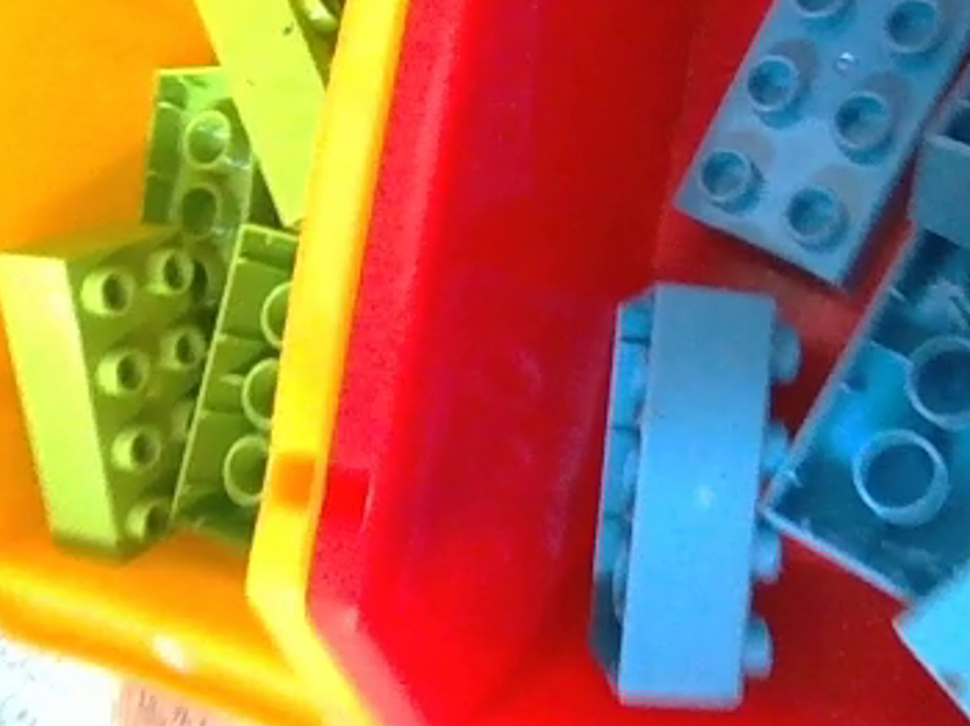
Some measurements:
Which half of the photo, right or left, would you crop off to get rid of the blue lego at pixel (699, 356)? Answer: right
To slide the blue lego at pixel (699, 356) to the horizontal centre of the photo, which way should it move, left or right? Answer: left
